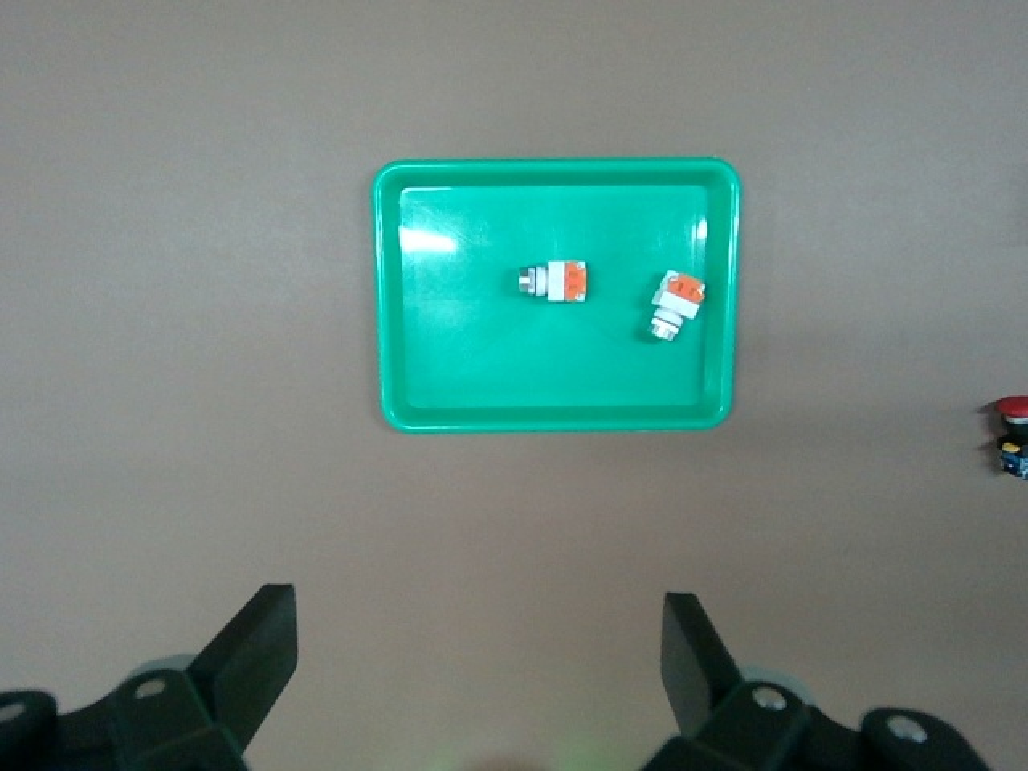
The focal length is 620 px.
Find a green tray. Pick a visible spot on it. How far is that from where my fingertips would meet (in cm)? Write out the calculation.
Where the fingertips would meet: pixel (480, 627), depth ≈ 16.4 cm
Green tray: pixel (476, 354), depth ≈ 61.4 cm
Ahead = object depth - fingertip depth = 61.4 - 16.4 = 45.0 cm
Right of the fingertips ≈ -3.2 cm
Down from the fingertips ≈ -10.0 cm
Total distance = sqrt(ahead^2 + right^2 + down^2) = sqrt(45.0^2 + (-3.2)^2 + (-10.0)^2) = 46.2 cm
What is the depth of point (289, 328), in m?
0.606
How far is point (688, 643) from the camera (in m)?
0.127
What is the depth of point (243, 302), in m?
0.601
